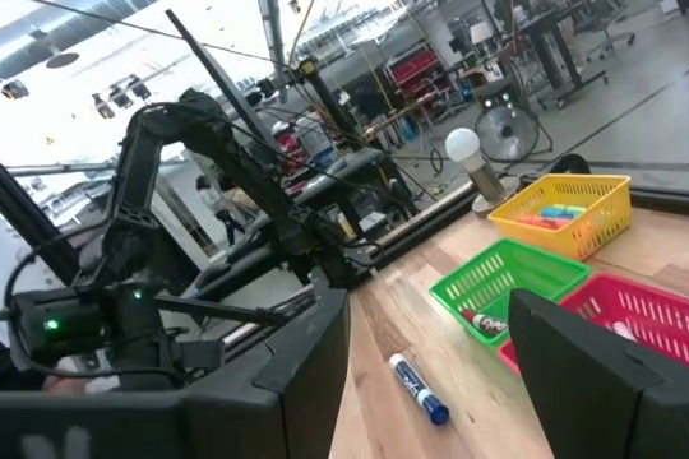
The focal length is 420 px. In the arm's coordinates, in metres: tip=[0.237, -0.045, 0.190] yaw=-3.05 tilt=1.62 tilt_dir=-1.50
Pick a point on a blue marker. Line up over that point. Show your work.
Blue marker: at (437, 412)
Where the gripper would land: below the picture
Error right in the picture ≈ -0.069 m
Error up in the picture ≈ 0.199 m
Picture right, in the arm's axes = (cos(yaw), sin(yaw)) = (cos(-3.05), sin(-3.05)) = (-0.996, -0.091)
Picture up, in the arm's axes = (-sin(yaw), cos(yaw)) = (0.091, -0.996)
Move = error right × picture right + error up × picture up = -0.069 × (-0.996, -0.091) + 0.199 × (0.091, -0.996) = (0.087, -0.192) m
Goal = tip + move = (0.237, -0.045) + (0.087, -0.192) = (0.324, -0.237) m
Length of the move = √(0.087² + (-0.192)²) = 0.211 m
Already lined up (within 0.02 m)? 0.211 ≥ 0.02, so no
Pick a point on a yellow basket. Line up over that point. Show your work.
Yellow basket: at (596, 223)
Where the gripper would land: below the picture
Error right in the picture ≈ 0.154 m
Error up in the picture ≈ 0.331 m
Picture right, in the arm's axes = (cos(yaw), sin(yaw)) = (cos(-3.05), sin(-3.05)) = (-0.996, -0.091)
Picture up, in the arm's axes = (-sin(yaw), cos(yaw)) = (0.091, -0.996)
Move = error right × picture right + error up × picture up = 0.154 × (-0.996, -0.091) + 0.331 × (0.091, -0.996) = (-0.123, -0.344) m
Goal = tip + move = (0.237, -0.045) + (-0.123, -0.344) = (0.114, -0.389) m
Length of the move = √((-0.123)² + (-0.344)²) = 0.365 m
Already lined up (within 0.02 m)? 0.365 ≥ 0.02, so no
